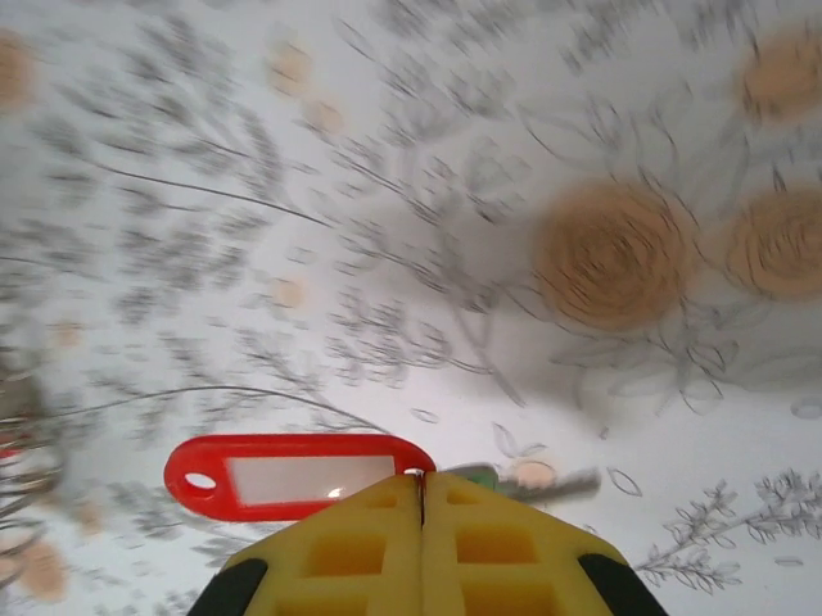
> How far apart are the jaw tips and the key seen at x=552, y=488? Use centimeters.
about 6 cm
